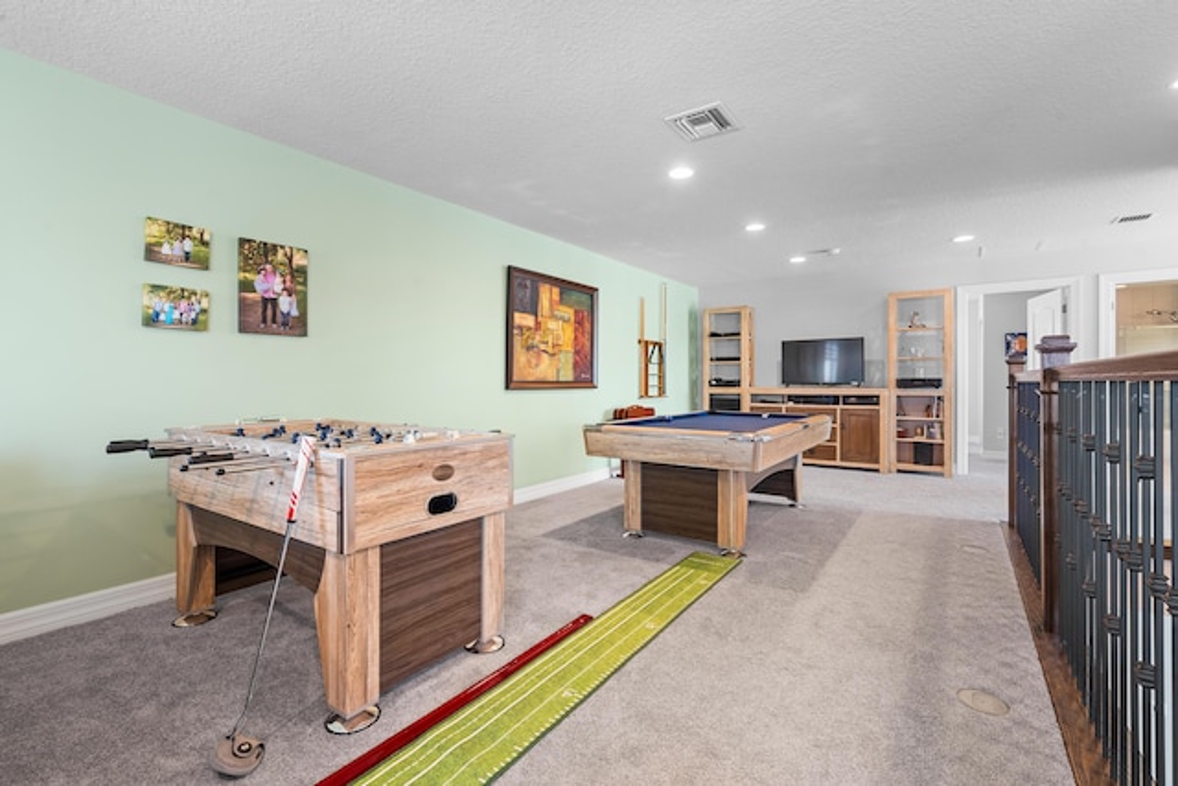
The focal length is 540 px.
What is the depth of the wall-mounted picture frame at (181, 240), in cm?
266.6
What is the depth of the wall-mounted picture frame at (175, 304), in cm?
265.8
